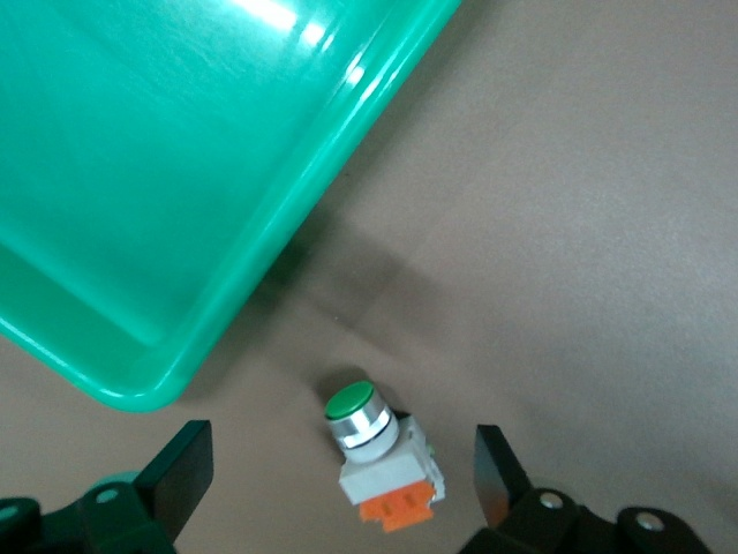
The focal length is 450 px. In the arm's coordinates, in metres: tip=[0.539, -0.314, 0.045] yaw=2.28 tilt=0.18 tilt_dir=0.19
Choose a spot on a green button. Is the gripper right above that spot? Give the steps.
Green button: at (349, 398)
Spot straight below the gripper: (354, 412)
Offset right in the image ~ -0.002 m
Offset up in the image ~ 0.002 m
Image right, in the arm's axes = (cos(yaw), sin(yaw)) = (cos(2.28), sin(2.28)) = (-0.651, 0.759)
Image up, in the arm's axes = (-sin(yaw), cos(yaw)) = (-0.759, -0.651)
Move = offset right * image right + offset up * image up = -0.002 * (-0.651, 0.759) + 0.002 * (-0.759, -0.651) = (0.000, -0.003) m
Target = tip + move = (0.539, -0.314) + (0.000, -0.003) = (0.539, -0.317) m
Distance to move = sqrt(0.000**2 + (-0.003)**2) = 0.003 m
Lined up (within 0.02 m)? 0.003 < 0.02, so yes
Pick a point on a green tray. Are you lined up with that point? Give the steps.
Green tray: at (175, 132)
Spot straight below the gripper: (354, 412)
Offset right in the image ~ -0.074 m
Offset up in the image ~ 0.116 m
Image right, in the arm's axes = (cos(yaw), sin(yaw)) = (cos(2.28), sin(2.28)) = (-0.651, 0.759)
Image up, in the arm's axes = (-sin(yaw), cos(yaw)) = (-0.759, -0.651)
Move = offset right * image right + offset up * image up = -0.074 * (-0.651, 0.759) + 0.116 * (-0.759, -0.651) = (-0.040, -0.132) m
Target = tip + move = (0.539, -0.314) + (-0.040, -0.132) = (0.499, -0.446) m
Distance to move = sqrt((-0.040)**2 + (-0.132)**2) = 0.138 m
Lined up (within 0.02 m)? 0.138 >= 0.02, so no
